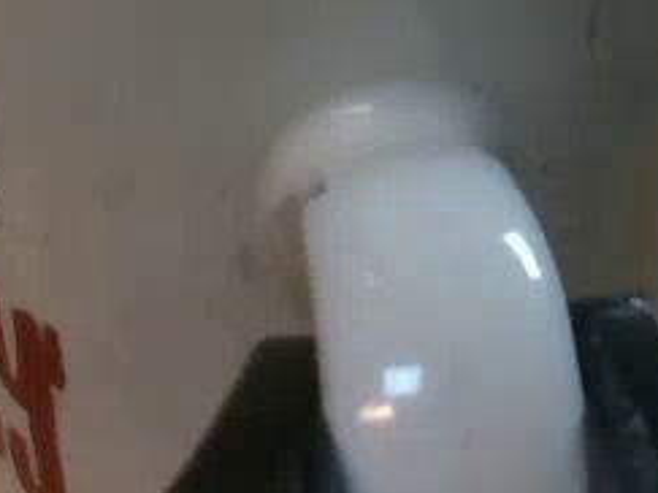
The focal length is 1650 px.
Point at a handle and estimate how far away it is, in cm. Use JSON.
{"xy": [445, 350], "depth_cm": 9.7}
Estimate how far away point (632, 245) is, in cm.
15.0
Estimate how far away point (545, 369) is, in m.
0.098
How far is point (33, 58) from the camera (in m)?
0.122
